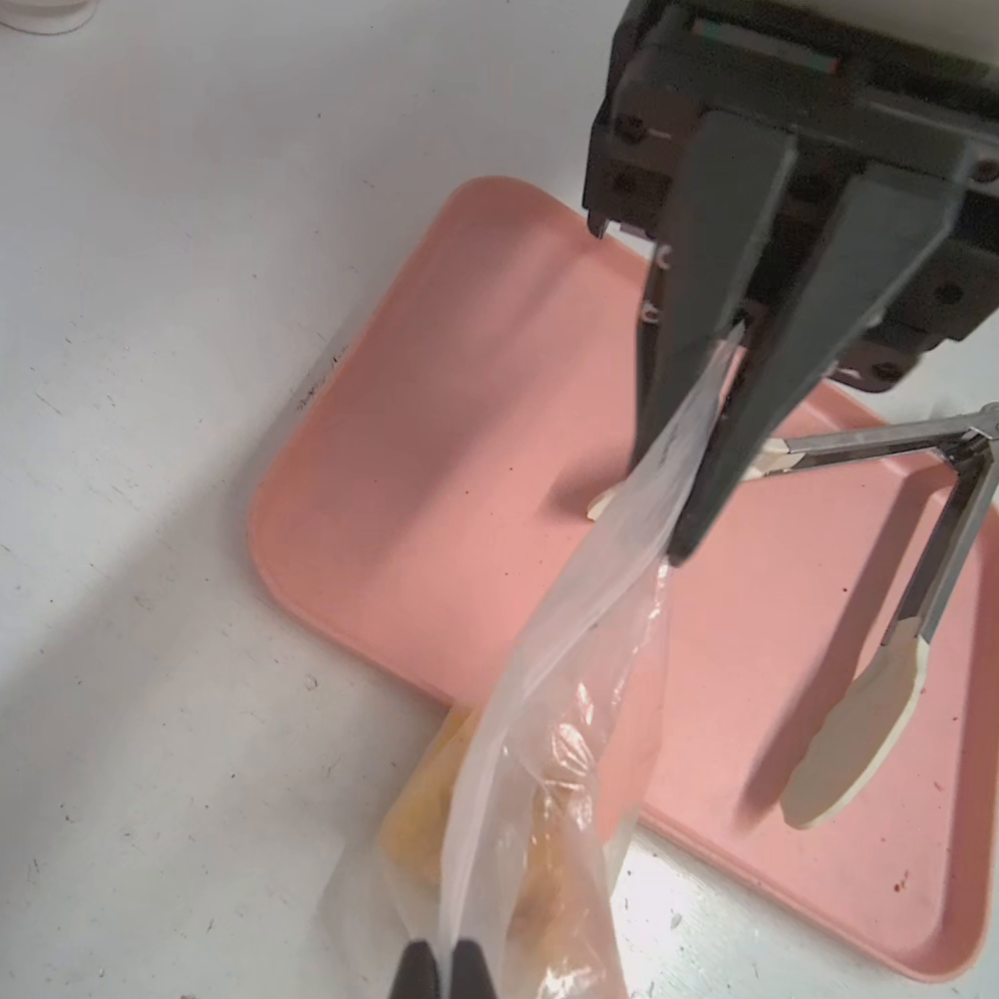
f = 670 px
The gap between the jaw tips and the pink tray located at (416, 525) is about 0.170 meters.
